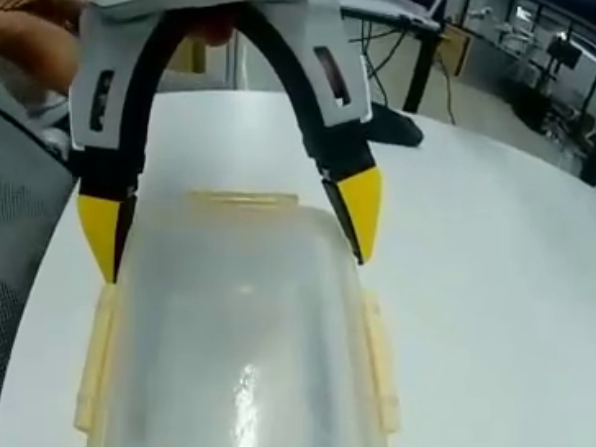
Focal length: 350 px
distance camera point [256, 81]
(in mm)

2214

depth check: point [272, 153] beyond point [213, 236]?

Yes

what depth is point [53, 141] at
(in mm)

487

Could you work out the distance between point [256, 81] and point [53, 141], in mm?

1917

